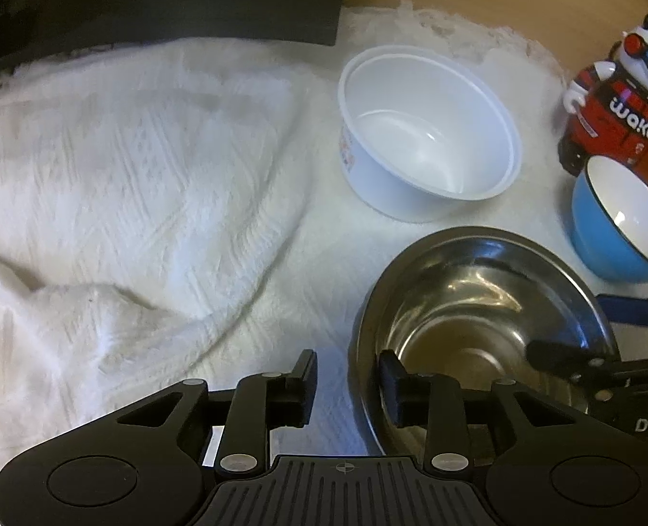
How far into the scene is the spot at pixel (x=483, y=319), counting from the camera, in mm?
It's about 202 millimeters away.
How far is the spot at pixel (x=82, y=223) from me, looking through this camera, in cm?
Roughly 23.5 centimeters.
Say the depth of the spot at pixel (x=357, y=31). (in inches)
12.3 inches, roughly.
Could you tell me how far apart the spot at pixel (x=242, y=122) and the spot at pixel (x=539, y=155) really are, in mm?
Approximately 333 millimeters.
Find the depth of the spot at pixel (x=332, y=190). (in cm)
It's about 29.9 centimeters away.
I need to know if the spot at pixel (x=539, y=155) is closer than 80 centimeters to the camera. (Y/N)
Y
